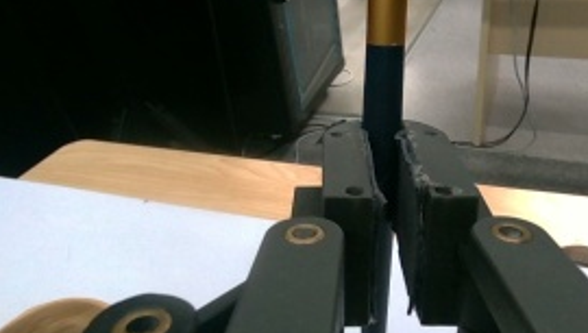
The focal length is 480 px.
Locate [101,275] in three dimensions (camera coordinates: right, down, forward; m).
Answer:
(-0.138, 0.079, 0.359)

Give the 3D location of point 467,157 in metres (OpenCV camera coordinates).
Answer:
(0.574, -0.029, 1.514)

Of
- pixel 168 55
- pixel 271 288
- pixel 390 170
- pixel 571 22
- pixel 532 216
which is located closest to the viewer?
pixel 271 288

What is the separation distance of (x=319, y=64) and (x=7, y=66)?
39.31 inches

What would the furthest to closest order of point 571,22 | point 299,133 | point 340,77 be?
point 340,77 → point 299,133 → point 571,22

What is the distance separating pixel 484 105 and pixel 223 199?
1268mm

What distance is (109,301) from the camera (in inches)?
13.22

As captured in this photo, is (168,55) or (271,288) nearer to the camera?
(271,288)

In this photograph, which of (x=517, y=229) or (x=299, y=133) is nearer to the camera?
(x=517, y=229)

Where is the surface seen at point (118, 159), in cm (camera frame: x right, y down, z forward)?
(-18.6, -0.6, 53.8)

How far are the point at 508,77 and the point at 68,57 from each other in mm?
1593

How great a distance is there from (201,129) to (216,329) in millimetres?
1492

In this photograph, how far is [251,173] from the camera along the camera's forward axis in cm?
47.1

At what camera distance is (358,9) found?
9.515 ft

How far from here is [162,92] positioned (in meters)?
1.49

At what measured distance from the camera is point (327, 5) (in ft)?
6.07

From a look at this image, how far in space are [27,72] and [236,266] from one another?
3.786 ft

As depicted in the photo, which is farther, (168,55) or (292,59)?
(292,59)

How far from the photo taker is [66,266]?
375 mm

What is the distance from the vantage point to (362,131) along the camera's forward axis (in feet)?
0.35

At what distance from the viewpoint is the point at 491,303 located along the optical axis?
6.5 centimetres

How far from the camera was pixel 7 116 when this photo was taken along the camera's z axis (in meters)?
1.23
